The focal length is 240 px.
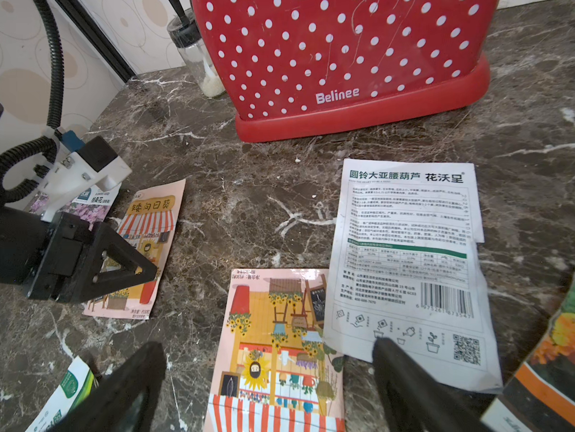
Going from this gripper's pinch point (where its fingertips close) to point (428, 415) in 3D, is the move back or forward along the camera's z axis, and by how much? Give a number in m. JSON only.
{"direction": "back", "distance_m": 0.028}

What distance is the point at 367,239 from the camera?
225 millimetres

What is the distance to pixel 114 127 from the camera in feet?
1.654

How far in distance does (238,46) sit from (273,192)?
14.1 centimetres

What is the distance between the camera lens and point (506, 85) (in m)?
0.267

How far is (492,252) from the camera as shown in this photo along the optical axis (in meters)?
0.197

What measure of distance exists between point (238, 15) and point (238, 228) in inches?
7.45

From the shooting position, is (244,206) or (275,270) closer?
(275,270)

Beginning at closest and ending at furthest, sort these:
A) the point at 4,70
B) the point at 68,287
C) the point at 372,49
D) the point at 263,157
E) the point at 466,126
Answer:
the point at 68,287, the point at 372,49, the point at 466,126, the point at 263,157, the point at 4,70

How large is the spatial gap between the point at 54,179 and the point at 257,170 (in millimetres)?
209

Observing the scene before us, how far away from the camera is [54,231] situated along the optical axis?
7.10 inches

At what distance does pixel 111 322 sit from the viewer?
0.263 meters

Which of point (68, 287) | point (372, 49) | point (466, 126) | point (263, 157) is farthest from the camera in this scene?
point (263, 157)

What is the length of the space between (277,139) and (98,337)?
304 mm

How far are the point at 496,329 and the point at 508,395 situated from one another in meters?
0.037

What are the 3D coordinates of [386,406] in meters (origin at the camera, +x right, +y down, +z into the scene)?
(0.034, 0.063, 0.089)

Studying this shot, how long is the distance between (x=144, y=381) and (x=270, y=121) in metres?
0.266

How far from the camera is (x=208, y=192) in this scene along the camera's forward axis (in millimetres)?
318

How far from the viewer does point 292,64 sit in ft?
0.763

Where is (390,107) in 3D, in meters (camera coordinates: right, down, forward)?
(0.104, -0.103, 0.257)

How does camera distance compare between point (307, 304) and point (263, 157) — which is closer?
point (307, 304)

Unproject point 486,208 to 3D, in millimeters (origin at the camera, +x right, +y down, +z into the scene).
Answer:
(163, -6, 215)

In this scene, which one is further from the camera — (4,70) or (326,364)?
(4,70)

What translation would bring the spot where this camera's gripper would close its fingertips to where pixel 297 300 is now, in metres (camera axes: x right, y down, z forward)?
(0.016, 0.020, 0.120)

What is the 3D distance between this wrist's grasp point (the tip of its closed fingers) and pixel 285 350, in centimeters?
11.7

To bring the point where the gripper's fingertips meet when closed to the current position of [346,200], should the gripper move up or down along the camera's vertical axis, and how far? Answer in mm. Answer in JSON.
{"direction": "up", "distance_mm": 65}

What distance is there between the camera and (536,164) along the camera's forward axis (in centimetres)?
22.0
